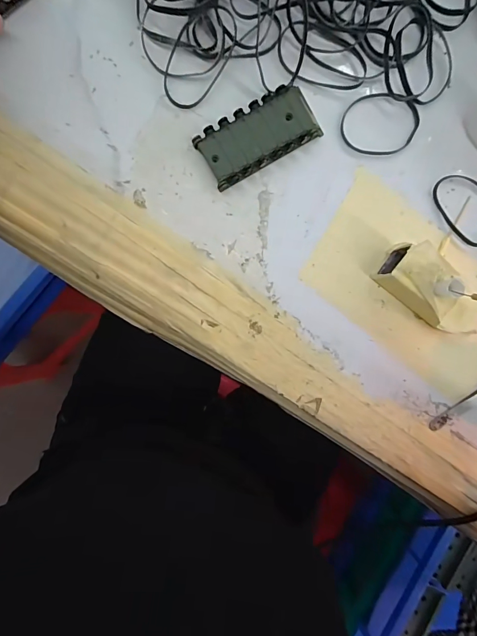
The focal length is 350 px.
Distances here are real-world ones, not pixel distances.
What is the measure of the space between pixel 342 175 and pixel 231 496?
1.236 feet

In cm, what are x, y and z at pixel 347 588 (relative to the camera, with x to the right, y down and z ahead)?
(16.7, 41.5, 53.6)

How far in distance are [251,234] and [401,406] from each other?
7.76 inches

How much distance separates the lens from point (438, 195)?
0.301 metres

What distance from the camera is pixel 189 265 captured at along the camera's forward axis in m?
0.271

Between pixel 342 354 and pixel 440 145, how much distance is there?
19.7 centimetres

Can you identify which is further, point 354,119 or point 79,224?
point 354,119

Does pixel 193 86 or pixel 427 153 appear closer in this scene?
pixel 193 86

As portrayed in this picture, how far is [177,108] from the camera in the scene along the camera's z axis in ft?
0.882

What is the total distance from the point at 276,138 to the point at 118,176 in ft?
0.407

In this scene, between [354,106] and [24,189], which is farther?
[354,106]

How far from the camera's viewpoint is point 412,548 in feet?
1.537

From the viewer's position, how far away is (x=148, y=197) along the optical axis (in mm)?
269

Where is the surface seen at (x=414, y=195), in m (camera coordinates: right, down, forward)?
(0.150, -0.105, 0.299)

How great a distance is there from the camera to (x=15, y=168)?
25.0cm

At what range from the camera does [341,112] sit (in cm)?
28.4

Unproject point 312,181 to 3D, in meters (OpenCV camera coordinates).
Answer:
(0.061, -0.112, 0.286)

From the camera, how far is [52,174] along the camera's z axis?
25.6cm

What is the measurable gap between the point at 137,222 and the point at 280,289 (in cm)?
12.3

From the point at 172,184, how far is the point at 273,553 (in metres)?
0.414

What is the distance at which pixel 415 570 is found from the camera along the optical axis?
44.8 centimetres
